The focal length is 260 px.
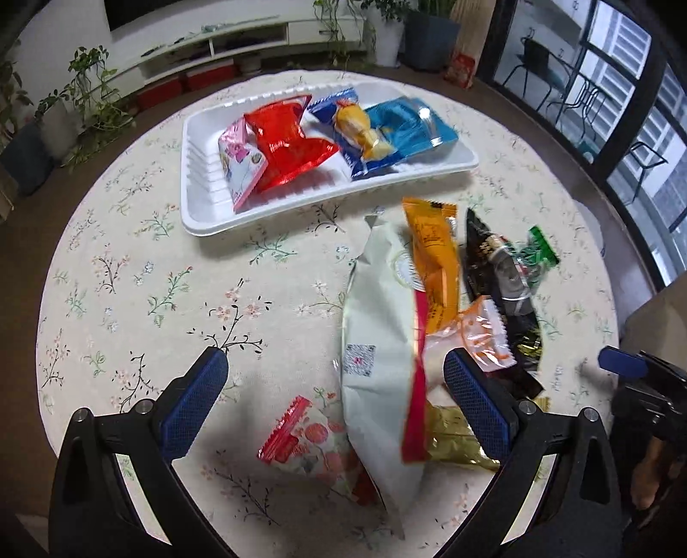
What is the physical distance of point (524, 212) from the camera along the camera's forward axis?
9.82 inches

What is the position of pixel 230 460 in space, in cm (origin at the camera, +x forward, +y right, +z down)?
(13.8, -7.1, 12.7)

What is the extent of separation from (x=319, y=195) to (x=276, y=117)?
4.22 inches

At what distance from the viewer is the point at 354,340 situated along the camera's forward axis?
0.148 metres

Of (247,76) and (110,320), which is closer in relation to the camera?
(110,320)

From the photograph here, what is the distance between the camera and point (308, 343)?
181 millimetres

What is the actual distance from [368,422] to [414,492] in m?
0.053

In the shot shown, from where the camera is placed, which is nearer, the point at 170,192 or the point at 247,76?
the point at 170,192

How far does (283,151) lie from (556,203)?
14.14 inches

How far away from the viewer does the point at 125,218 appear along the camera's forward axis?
0.743ft

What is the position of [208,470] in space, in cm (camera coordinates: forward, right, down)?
(13.2, -8.9, 13.7)

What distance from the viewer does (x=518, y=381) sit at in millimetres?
131

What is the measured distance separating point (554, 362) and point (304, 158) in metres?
0.301

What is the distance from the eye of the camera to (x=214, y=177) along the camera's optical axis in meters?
0.250

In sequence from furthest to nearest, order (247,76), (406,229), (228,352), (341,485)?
1. (247,76)
2. (406,229)
3. (228,352)
4. (341,485)

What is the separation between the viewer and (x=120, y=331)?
0.172m

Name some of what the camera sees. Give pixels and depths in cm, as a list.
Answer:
- red pack (288,143): 21.6 cm
- white tray (201,214): 20.7 cm
- pink pack (237,165): 22.1 cm
- gold pack (454,442): 11.6 cm
- white bag (378,343): 13.9 cm

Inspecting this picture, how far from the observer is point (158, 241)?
21.5 cm
